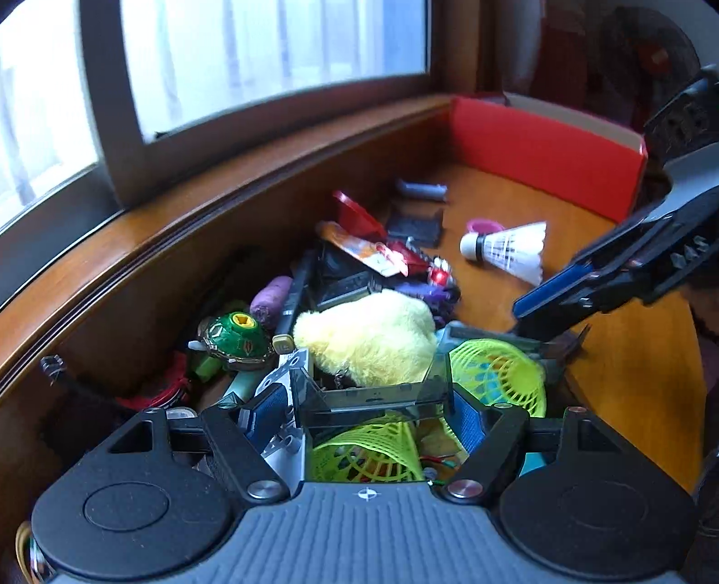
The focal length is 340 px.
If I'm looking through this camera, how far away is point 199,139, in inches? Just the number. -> 11.5
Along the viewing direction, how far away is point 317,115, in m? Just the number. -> 0.423
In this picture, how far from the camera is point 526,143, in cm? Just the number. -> 44.1
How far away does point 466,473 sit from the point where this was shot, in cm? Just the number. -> 6.3
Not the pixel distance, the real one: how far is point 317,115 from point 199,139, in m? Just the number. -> 0.189
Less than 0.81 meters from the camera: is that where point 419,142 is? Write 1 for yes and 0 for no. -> 1
